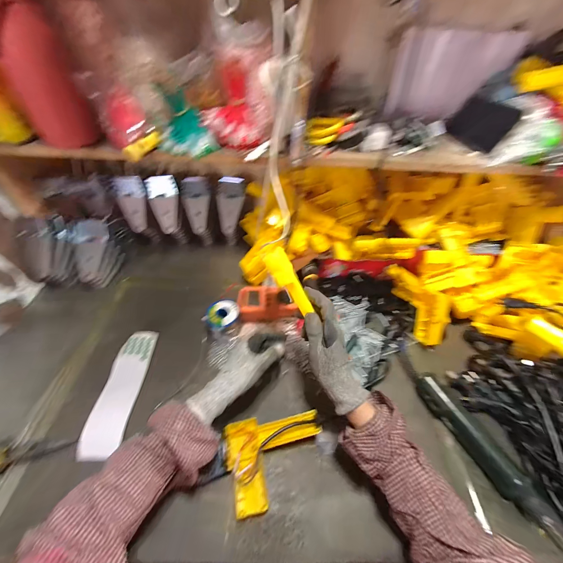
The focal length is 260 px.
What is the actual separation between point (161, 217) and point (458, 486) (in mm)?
808

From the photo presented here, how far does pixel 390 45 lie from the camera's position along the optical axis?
0.519m

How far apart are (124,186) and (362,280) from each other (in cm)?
63.9

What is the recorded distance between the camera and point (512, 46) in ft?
1.607

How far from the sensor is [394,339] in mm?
545

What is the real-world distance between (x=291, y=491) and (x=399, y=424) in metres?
0.191

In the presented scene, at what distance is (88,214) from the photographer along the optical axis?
63.3cm

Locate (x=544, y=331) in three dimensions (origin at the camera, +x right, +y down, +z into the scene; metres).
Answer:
(0.481, 0.092, 0.476)

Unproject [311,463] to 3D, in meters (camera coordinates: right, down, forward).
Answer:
(0.048, 0.287, 0.411)

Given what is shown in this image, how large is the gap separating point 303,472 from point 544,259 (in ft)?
2.082

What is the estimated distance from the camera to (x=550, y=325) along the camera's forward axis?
46.7cm

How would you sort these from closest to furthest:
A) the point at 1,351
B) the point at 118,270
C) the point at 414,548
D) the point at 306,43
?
the point at 414,548 < the point at 306,43 < the point at 1,351 < the point at 118,270

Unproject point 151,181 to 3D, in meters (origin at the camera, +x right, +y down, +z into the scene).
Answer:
(-0.327, -0.251, 0.653)

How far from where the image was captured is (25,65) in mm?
391

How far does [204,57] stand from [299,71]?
17.7 centimetres

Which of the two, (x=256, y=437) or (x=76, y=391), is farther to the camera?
(x=76, y=391)

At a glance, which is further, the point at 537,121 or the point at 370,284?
the point at 370,284

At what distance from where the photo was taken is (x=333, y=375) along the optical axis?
1.178ft

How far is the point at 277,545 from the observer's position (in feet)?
1.140

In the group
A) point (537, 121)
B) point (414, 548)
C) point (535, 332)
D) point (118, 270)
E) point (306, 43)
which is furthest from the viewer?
point (118, 270)

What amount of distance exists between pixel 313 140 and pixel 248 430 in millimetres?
522

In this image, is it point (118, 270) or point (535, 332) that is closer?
point (535, 332)

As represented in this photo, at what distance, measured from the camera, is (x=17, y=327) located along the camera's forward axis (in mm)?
583
